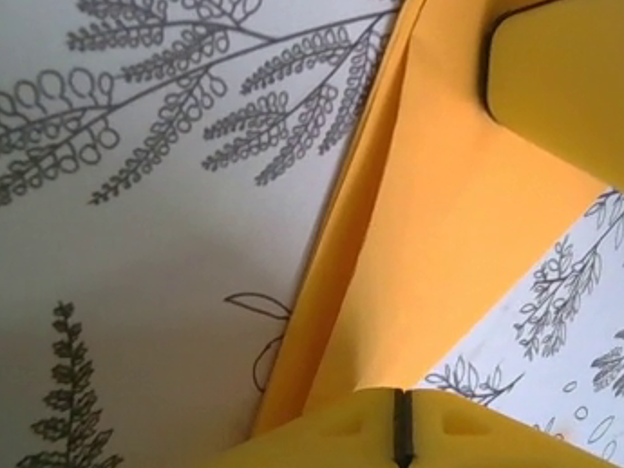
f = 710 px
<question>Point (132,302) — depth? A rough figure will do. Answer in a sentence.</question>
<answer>The depth of point (132,302) is 8 cm.</answer>
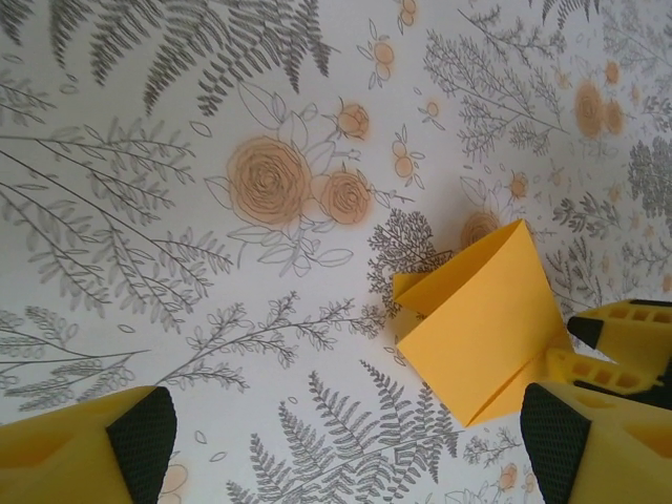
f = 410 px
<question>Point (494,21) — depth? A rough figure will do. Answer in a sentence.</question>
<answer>The depth of point (494,21) is 27 cm.</answer>
